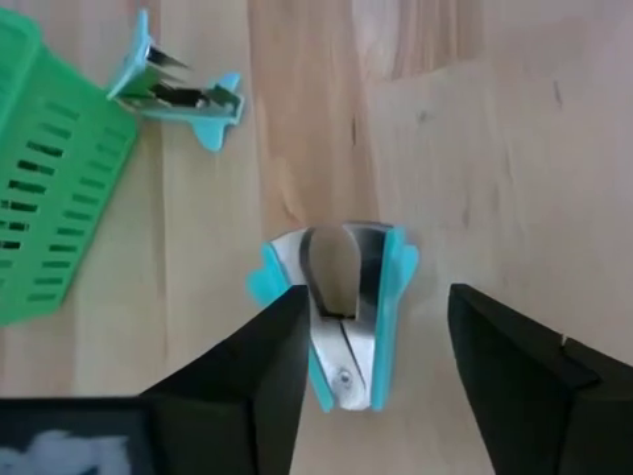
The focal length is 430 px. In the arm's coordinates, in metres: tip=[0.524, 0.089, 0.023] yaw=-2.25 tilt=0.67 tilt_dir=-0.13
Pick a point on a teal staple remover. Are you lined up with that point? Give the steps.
Teal staple remover: pixel (344, 314)
Spot straight below the gripper: (414, 312)
Offset right in the picture: about -0.018 m
Offset up in the picture: about 0.000 m
Picture right, in the arm's axes = (cos(yaw), sin(yaw)) = (cos(-2.25), sin(-2.25)) = (-0.628, -0.778)
Picture up, in the arm's axes = (-sin(yaw), cos(yaw)) = (0.778, -0.628)
Move = offset right * picture right + offset up * picture up = -0.018 * (-0.628, -0.778) + 0.000 * (0.778, -0.628) = (0.011, 0.014) m
Target = tip + move = (0.524, 0.089) + (0.011, 0.014) = (0.535, 0.103) m
Distance to move = sqrt(0.011^2 + 0.014^2) = 0.018 m
Lined up (within 0.02 m)? 0.018 < 0.02, so yes
